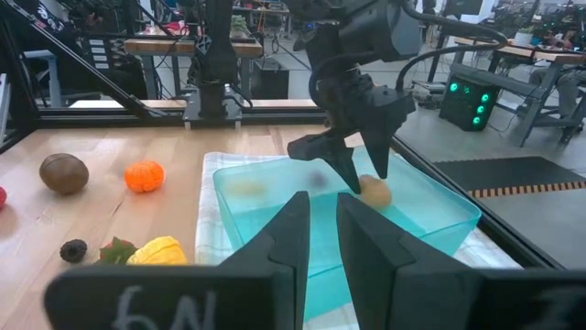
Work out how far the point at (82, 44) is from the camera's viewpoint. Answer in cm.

Roughly 165.1 centimetres

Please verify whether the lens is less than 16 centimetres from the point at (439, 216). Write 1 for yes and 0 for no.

0

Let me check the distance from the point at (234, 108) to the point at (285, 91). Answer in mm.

Roughly 1826 millimetres

